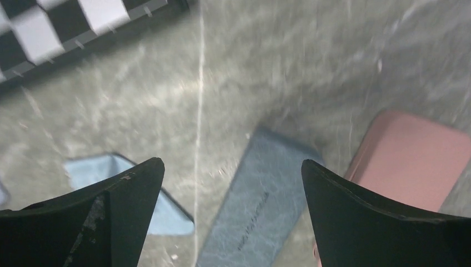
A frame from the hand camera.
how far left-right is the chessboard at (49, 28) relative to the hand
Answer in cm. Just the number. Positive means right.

-16.3

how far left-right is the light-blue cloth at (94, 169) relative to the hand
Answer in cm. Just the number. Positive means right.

-15.5

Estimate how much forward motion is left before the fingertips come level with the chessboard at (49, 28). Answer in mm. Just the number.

123

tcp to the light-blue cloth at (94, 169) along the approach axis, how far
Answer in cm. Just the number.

5.6

